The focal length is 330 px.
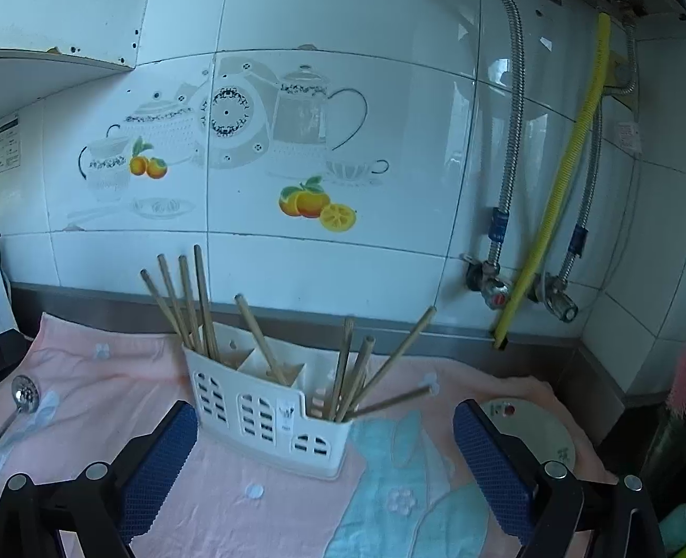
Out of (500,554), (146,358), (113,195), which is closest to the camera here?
(500,554)

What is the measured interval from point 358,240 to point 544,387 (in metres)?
0.393

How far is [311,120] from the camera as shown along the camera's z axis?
36.2 cm

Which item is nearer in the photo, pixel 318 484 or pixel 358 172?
pixel 318 484

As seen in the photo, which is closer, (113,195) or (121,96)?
(121,96)

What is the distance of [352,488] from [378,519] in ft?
0.170

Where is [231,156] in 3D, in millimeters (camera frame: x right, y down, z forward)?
(-138, -159, 375)

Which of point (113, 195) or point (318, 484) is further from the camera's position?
point (113, 195)

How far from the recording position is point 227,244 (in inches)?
16.67

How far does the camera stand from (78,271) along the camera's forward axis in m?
0.428

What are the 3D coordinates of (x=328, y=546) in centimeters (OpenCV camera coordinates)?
(-1.0, 27.2, 25.1)

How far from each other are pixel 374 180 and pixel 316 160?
7.5cm

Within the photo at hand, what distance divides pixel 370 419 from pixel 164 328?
34.2cm

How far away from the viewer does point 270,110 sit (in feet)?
1.163

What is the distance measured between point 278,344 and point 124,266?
0.991ft

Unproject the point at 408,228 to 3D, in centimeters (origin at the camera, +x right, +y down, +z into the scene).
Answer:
(8.6, -6.7, 41.9)

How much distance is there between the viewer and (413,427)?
16.82 inches

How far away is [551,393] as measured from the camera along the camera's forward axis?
0.441 m

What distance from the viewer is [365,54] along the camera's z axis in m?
0.327

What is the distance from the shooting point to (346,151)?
0.379m

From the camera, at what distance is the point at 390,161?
38.4cm

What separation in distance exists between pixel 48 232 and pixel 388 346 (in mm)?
620

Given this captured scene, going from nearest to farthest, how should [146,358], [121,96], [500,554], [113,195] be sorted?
[500,554] → [121,96] → [113,195] → [146,358]
